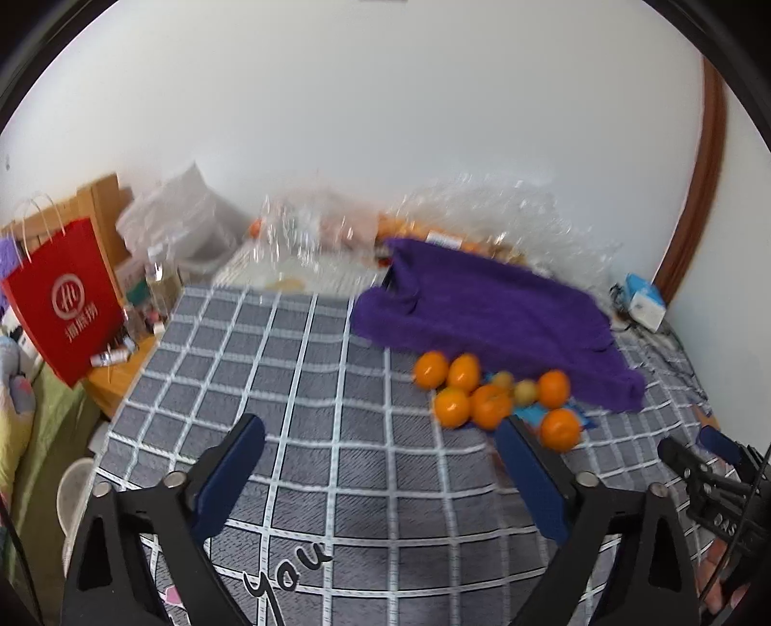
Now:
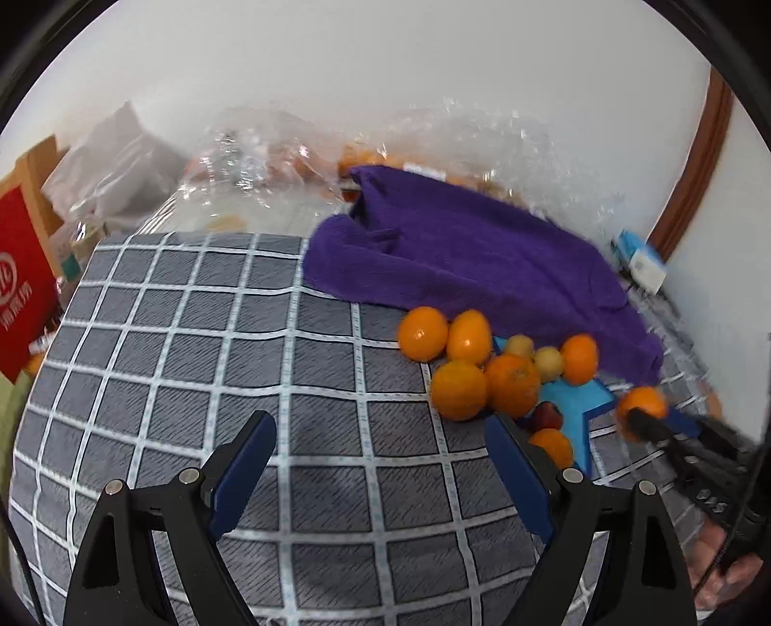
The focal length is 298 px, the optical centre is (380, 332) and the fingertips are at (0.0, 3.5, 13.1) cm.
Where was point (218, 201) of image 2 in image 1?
[281, 263]
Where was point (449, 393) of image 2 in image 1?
[444, 408]
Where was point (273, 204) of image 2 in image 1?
[325, 271]
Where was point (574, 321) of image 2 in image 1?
[556, 361]
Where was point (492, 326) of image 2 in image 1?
[482, 365]
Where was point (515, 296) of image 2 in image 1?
[501, 344]
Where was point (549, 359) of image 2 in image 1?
[524, 390]
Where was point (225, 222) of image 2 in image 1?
[288, 282]
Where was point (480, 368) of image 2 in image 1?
[469, 394]
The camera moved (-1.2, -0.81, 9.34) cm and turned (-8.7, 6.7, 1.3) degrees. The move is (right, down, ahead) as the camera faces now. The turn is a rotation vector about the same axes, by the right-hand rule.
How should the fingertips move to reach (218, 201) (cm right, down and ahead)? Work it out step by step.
Same point in image 1: (281, 263)
Lens distortion: too large to triangulate
Depth ≈ 24.0 cm
Right of the camera ≈ -15.9 cm
Down from the camera ≈ -12.8 cm
Offset = (right, down, depth) - fingertips = (-15.9, -12.8, 24.0) - (0.0, 3.5, 13.1) = (-15.9, -16.3, 10.9) cm
Between the fingers? no
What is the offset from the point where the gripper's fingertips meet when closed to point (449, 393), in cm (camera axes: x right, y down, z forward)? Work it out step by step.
Same point in image 1: (444, 408)
Lens distortion: small
Corrected for the turn = (444, 408) rotated by (8.7, -6.7, -1.3) degrees = (408, 359)
Parallax in x = 408 - 449 = -41 px
Pixels from centre = 408 - 380 = 28 px
Depth = (focal length * move right - pixels from centre * move ahead) / parallax = (298 * (-1.2) - 28 * 9.34) / (-41) = (-357.6 - 261.52) / (-41) = -619.12 / (-41) = 15.1 cm
Right of the camera ≈ 3.6 cm
Down from the camera ≈ 3.2 cm
Offset = (right, down, depth) - fingertips = (3.6, 3.2, 15.1) - (0.0, 3.5, 13.1) = (3.6, -0.3, 2.0) cm
Between the fingers? no
